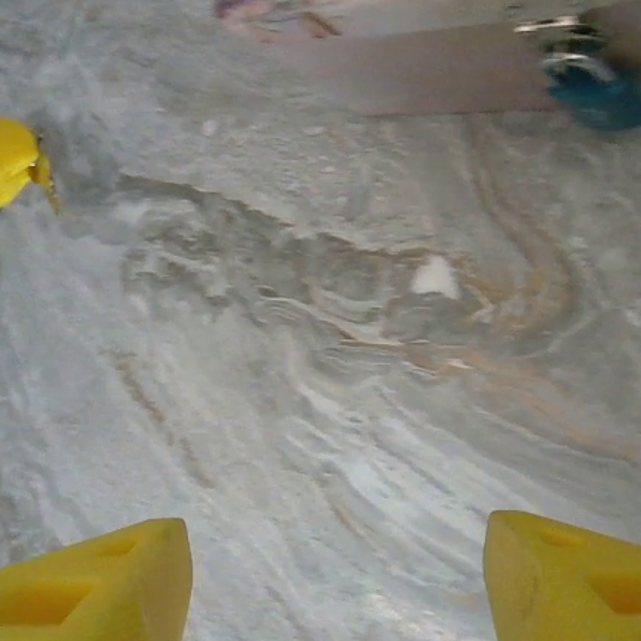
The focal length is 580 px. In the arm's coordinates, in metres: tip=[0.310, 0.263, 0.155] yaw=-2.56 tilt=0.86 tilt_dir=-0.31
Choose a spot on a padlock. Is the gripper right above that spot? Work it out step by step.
Padlock: pixel (590, 90)
Spot straight below the gripper: (565, 481)
Offset right in the image: about 0.030 m
Offset up in the image: about 0.118 m
Image right, in the arm's axes = (cos(yaw), sin(yaw)) = (cos(-2.56), sin(-2.56)) = (-0.836, -0.549)
Image up, in the arm's axes = (-sin(yaw), cos(yaw)) = (0.549, -0.836)
Move = offset right * image right + offset up * image up = 0.030 * (-0.836, -0.549) + 0.118 * (0.549, -0.836) = (0.040, -0.115) m
Goal = tip + move = (0.310, 0.263) + (0.040, -0.115) = (0.350, 0.148) m
Distance to move = sqrt(0.040^2 + (-0.115)^2) = 0.122 m
Lined up (within 0.02 m)? 0.122 >= 0.02, so no
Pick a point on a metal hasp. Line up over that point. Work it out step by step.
Metal hasp: pixel (550, 9)
Spot straight below the gripper: (565, 481)
Offset right in the image: about 0.027 m (as if seen from straight overhead; perspective puts the point's pixel left of the landing spot)
Offset up in the image: about 0.127 m
Image right, in the arm's axes = (cos(yaw), sin(yaw)) = (cos(-2.56), sin(-2.56)) = (-0.836, -0.549)
Image up, in the arm's axes = (-sin(yaw), cos(yaw)) = (0.549, -0.836)
Move = offset right * image right + offset up * image up = 0.027 * (-0.836, -0.549) + 0.127 * (0.549, -0.836) = (0.047, -0.121) m
Goal = tip + move = (0.310, 0.263) + (0.047, -0.121) = (0.357, 0.142) m
Distance to move = sqrt(0.047^2 + (-0.121)^2) = 0.130 m
Lined up before moving (within 0.02 m)? 0.130 >= 0.02, so no
